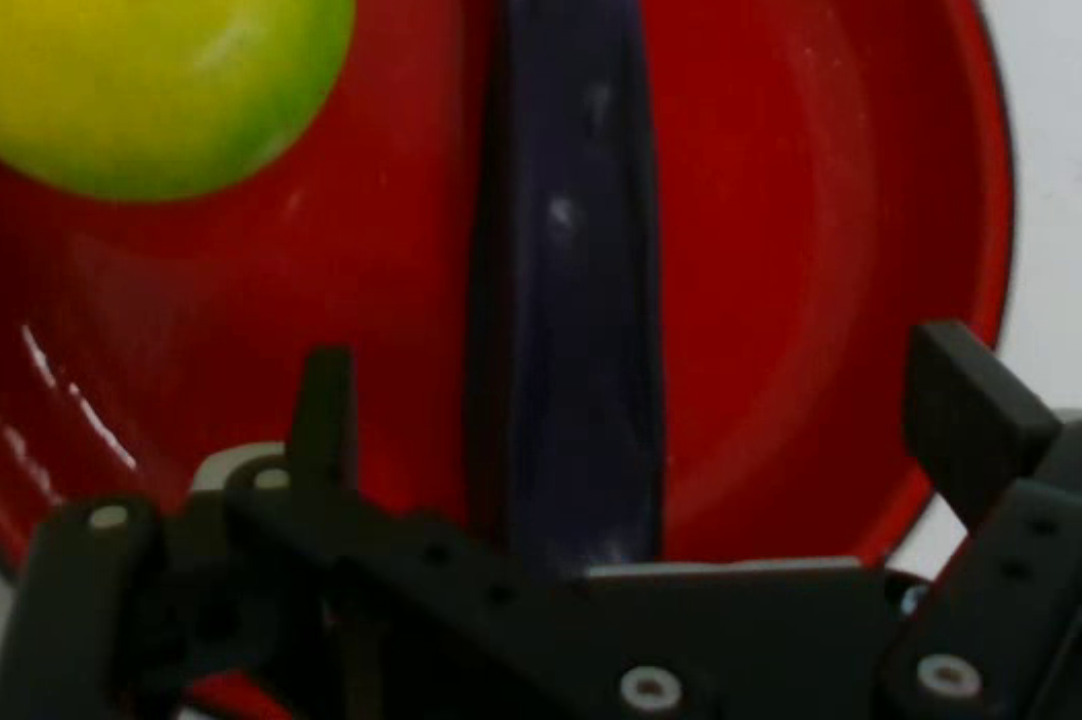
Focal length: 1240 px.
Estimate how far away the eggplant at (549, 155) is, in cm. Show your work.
Physical size ≈ 3.5 cm
Opposite edges: (482, 155), (653, 155)
Size in pixels = 653 - 482 = 171 px
Distance from the camera = focal length × physical size / size in pixels = 1240 × 3.5 / 171 = 25.4 cm
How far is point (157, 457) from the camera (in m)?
0.26
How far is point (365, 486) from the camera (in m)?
0.26
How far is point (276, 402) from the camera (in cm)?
26.3
